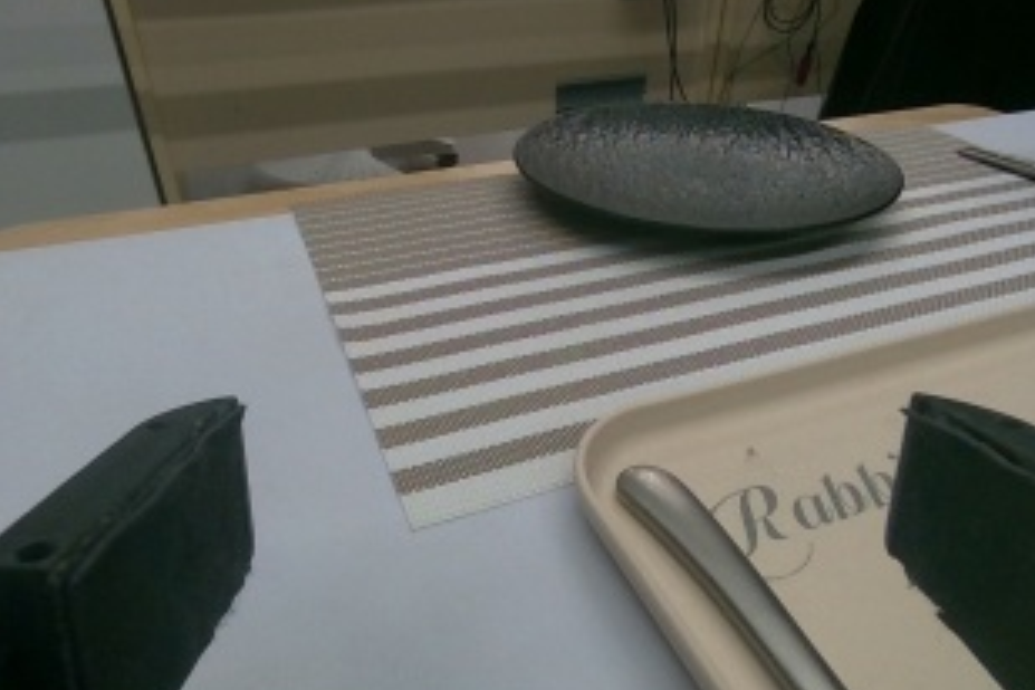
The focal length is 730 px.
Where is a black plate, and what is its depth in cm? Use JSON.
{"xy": [708, 162], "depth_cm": 43.0}
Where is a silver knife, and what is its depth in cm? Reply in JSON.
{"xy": [751, 601], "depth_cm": 17.7}
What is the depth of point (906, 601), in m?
0.184
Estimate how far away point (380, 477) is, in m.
0.226
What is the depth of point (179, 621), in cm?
7.6
